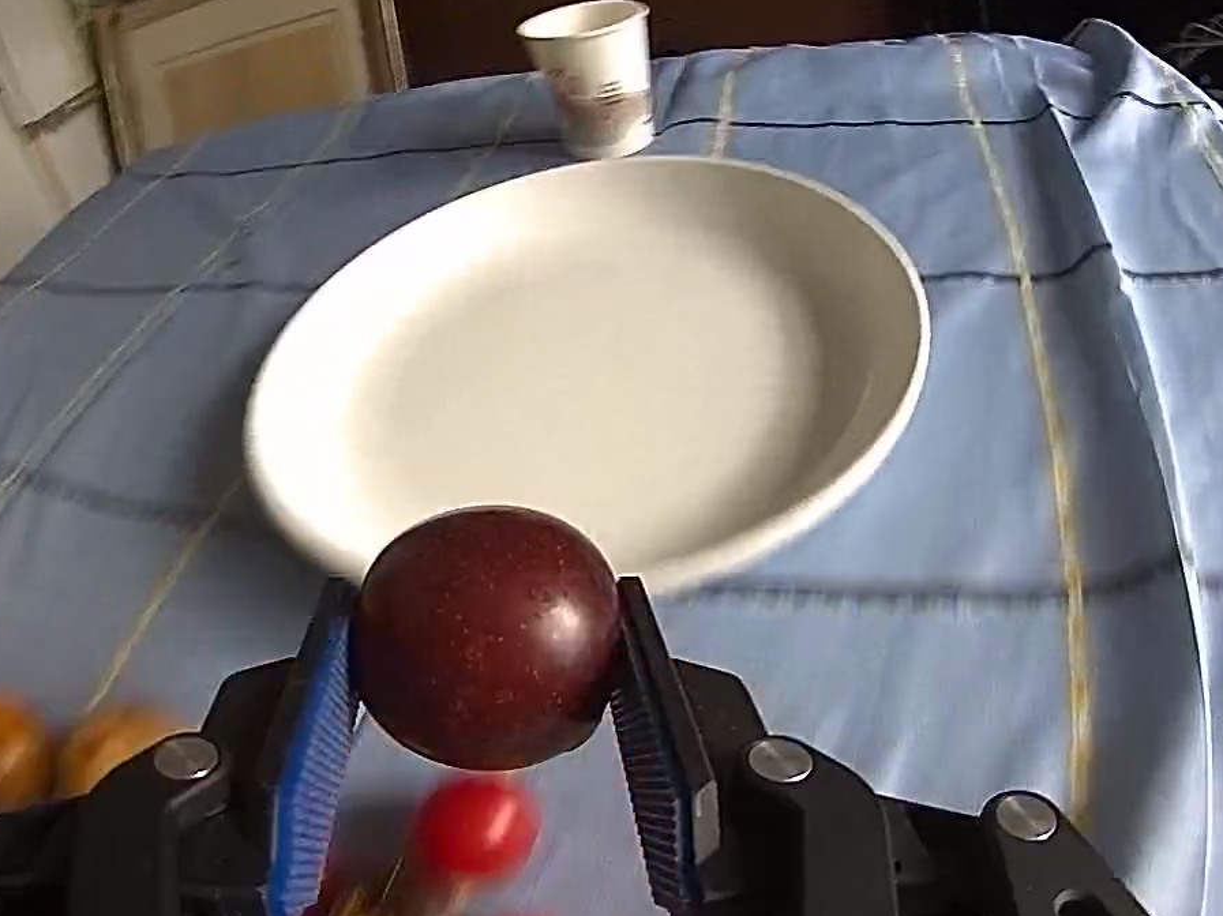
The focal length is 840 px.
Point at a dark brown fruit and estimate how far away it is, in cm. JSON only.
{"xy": [484, 626], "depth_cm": 10.7}
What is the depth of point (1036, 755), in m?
0.172
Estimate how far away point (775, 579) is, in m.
0.244
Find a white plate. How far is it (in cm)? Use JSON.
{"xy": [674, 355], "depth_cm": 32.8}
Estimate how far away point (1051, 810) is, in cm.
6.4
